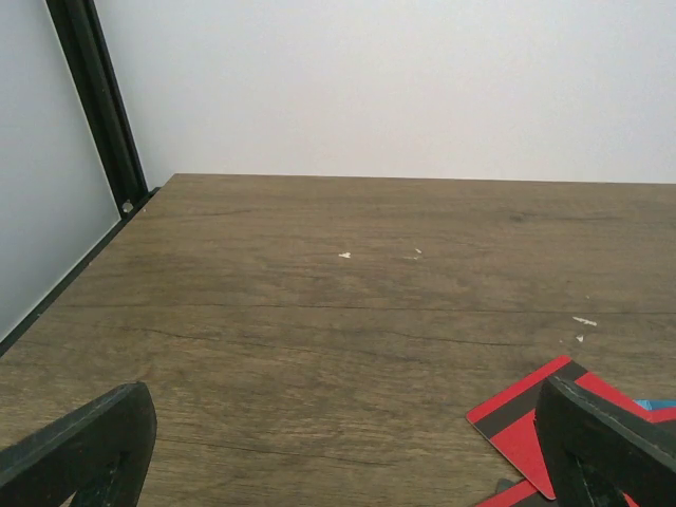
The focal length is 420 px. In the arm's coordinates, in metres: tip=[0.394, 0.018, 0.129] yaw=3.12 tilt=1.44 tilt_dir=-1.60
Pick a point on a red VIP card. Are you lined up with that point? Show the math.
Red VIP card: at (503, 417)
Spot straight below the gripper: below the picture
Offset right in the picture: about 0.088 m
Offset up in the picture: about 0.080 m
Picture right, in the arm's axes = (cos(yaw), sin(yaw)) = (cos(3.12), sin(3.12)) = (-1.000, 0.022)
Picture up, in the arm's axes = (-sin(yaw), cos(yaw)) = (-0.022, -1.000)
Move = offset right * picture right + offset up * picture up = 0.088 * (-1.000, 0.022) + 0.080 * (-0.022, -1.000) = (-0.090, -0.078) m
New position = tip + move = (0.394, 0.018) + (-0.090, -0.078) = (0.304, -0.060) m
Distance to move = sqrt((-0.090)^2 + (-0.078)^2) = 0.119 m
Lined up (within 0.02 m)? 0.119 >= 0.02, so no
